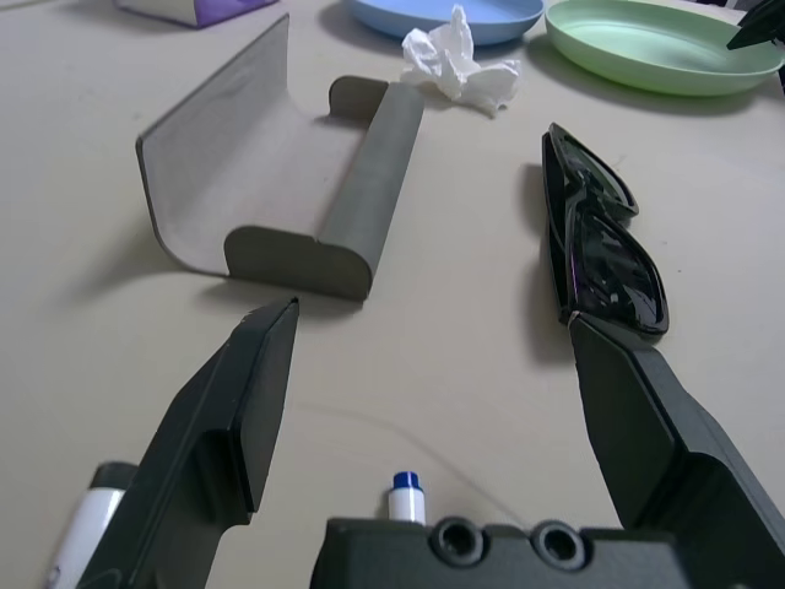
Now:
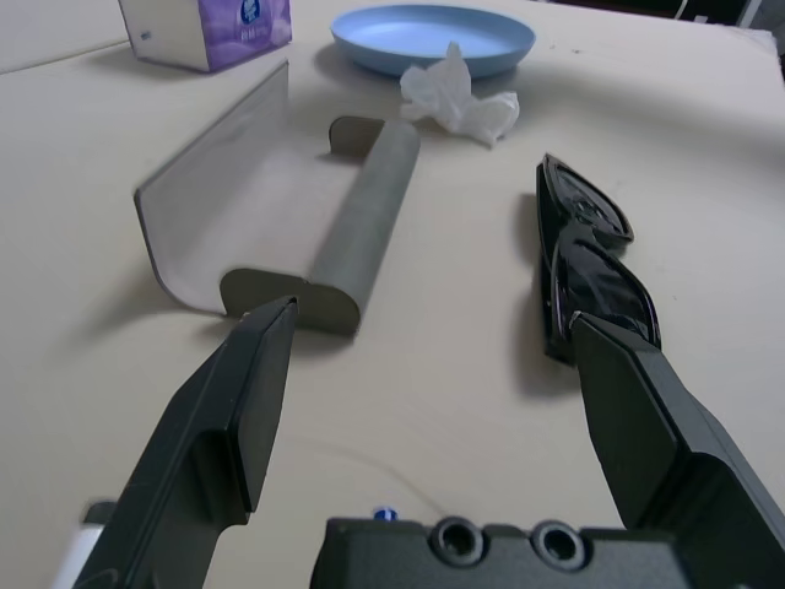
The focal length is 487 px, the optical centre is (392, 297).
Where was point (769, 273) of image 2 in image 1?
[769, 249]
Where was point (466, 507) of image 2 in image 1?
[482, 471]
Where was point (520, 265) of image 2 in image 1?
[527, 234]
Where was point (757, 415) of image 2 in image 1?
[760, 385]
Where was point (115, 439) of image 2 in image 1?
[119, 401]
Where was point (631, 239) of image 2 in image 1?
[635, 213]
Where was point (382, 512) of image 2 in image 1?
[402, 474]
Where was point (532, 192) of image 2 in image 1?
[539, 163]
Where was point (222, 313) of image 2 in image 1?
[225, 274]
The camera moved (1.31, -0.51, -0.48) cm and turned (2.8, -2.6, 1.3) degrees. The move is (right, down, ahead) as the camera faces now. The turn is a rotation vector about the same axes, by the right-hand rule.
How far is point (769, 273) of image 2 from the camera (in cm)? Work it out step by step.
In image 1: (769, 249)
Lens distortion: small
Without the rotation = (769, 249) rotated by (-2.8, 2.6, -1.3) degrees = (803, 263)
Parallax in x = 803 - 769 = 34 px
Pixels from centre = 803 - 392 = 411 px
Depth = (focal length × move right - pixels from centre × move ahead) / parallax = (487 × 1.31 - 411 × (-0.48)) / 34 = (637.97 - (-197.28)) / 34 = 835.25 / 34 = 24.6 cm
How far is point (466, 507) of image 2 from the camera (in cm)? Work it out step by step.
In image 1: (482, 471)
Lens distortion: small
Without the rotation = (482, 471) rotated by (-2.8, 2.6, -1.3) degrees = (511, 498)
Parallax in x = 511 - 466 = 45 px
Pixels from centre = 511 - 392 = 119 px
Depth = (focal length × move right - pixels from centre × move ahead) / parallax = (487 × 1.31 - 119 × (-0.48)) / 45 = (637.97 - (-57.12)) / 45 = 695.09 / 45 = 15.4 cm
